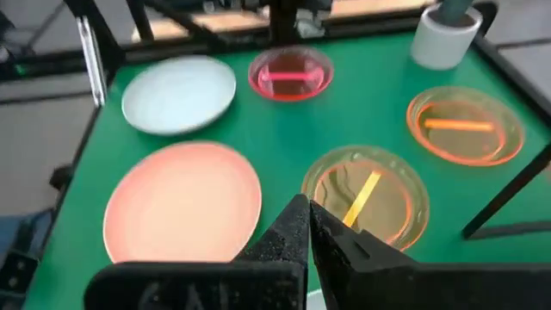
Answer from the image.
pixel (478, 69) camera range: 47.7 cm.
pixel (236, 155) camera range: 37.7 cm.
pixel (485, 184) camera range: 35.3 cm.
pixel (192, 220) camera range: 34.6 cm.
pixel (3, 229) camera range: 33.4 cm.
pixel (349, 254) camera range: 6.3 cm.
